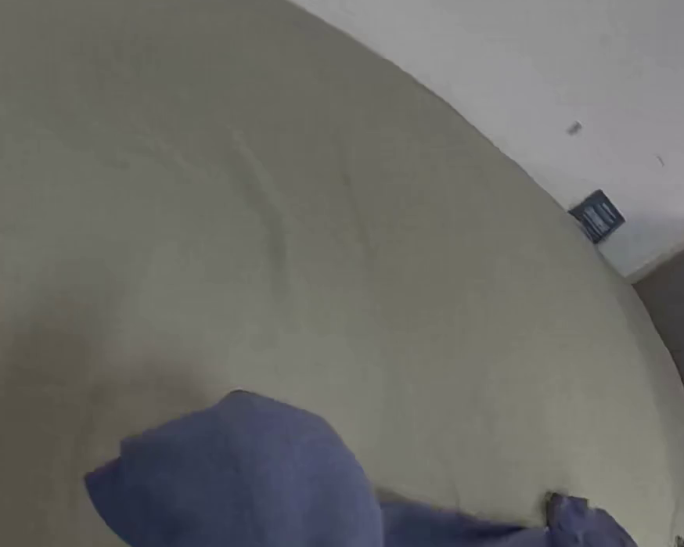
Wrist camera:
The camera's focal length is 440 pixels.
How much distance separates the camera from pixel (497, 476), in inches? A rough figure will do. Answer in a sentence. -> The estimated depth of pixel (497, 476) from the camera is 13 in.
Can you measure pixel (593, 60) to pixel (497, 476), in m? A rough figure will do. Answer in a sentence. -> The distance of pixel (593, 60) from pixel (497, 476) is about 1.09 m.
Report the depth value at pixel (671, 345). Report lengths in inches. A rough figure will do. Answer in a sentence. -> Pixel (671, 345) appears at a camera distance of 43 in.
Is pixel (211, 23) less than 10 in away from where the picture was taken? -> no
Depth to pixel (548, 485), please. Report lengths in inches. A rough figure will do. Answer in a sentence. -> In camera coordinates, pixel (548, 485) has a depth of 15 in.
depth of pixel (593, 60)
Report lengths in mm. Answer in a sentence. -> Along the camera's viewing axis, pixel (593, 60) is 961 mm out.
